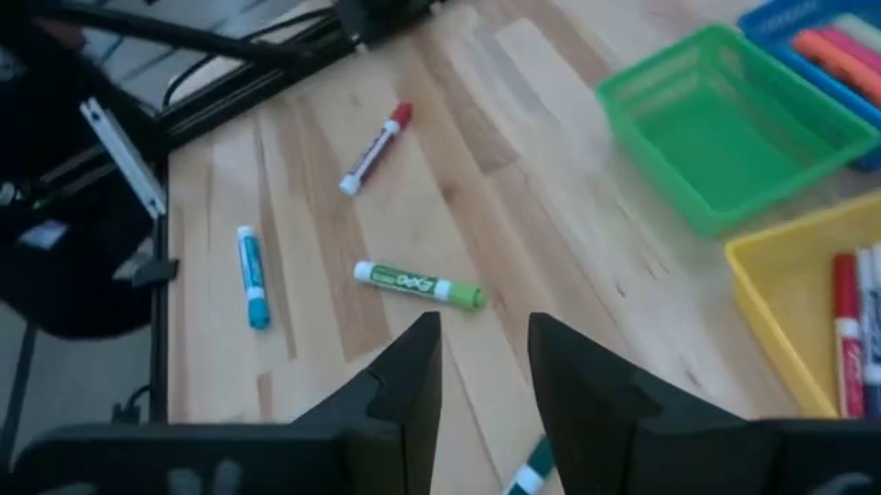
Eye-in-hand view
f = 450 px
- nearest to tool tip (the blue bin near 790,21 vs the green marker near 463,294): The green marker
- the light-blue marker near 249,246 left or right of hand: Left
